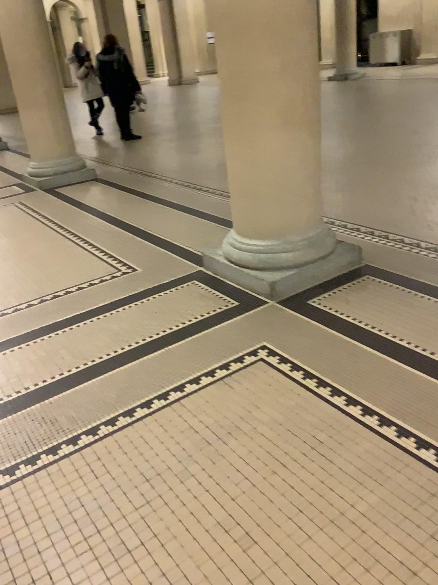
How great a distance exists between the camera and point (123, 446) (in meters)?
2.01

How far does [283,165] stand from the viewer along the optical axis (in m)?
2.89

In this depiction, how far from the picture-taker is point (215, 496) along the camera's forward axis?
1.74m

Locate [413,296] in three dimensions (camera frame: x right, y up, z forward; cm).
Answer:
(104, -2, 285)

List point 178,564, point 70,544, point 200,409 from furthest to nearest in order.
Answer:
1. point 200,409
2. point 70,544
3. point 178,564

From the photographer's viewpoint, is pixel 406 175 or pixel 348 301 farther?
pixel 406 175

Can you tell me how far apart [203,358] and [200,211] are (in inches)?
94.5

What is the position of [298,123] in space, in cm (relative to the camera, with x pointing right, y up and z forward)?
(42, 90, 281)

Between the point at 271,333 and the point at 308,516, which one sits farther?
the point at 271,333

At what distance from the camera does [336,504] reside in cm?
166

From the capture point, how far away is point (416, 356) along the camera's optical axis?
7.63 feet

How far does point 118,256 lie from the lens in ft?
12.7

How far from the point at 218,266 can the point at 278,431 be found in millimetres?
1644

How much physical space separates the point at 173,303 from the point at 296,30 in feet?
5.16

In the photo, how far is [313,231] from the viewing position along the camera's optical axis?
3.23 m

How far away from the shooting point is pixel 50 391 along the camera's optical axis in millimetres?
2383

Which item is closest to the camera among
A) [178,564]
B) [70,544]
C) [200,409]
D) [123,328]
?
[178,564]

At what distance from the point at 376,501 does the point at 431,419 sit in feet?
1.51

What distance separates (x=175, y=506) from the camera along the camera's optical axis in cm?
172

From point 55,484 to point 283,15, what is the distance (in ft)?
7.61

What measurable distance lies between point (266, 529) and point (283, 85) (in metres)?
2.08

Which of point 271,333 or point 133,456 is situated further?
point 271,333

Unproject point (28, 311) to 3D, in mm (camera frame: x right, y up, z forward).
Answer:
(-1144, -113, 3185)
